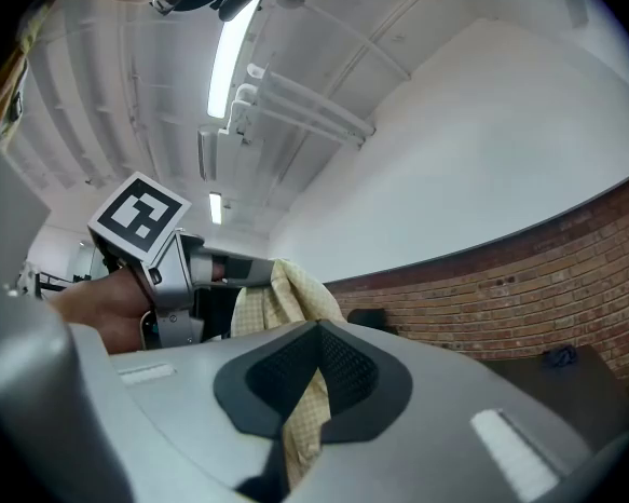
**Which is closer: the point at <303, 140>, the point at <398, 281>?**
The point at <398, 281>

**Work out how far the point at <460, 310> is from the point at <397, 328>.**
Around 0.52 meters

**distance camera the point at <329, 149>**
Around 1.98 meters

**What's the camera depth reading for the point at <460, 310>?**
Around 0.78 meters

